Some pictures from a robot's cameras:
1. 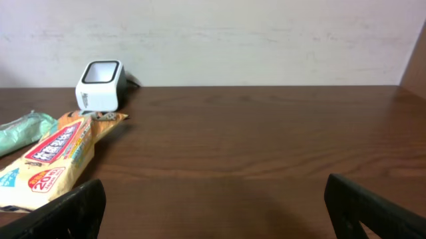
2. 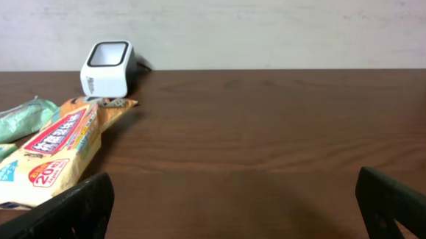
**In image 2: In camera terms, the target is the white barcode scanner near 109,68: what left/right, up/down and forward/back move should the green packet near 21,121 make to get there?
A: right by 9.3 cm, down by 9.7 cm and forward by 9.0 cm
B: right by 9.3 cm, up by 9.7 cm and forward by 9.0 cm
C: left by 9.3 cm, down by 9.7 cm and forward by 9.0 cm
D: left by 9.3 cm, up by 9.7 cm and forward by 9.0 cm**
B

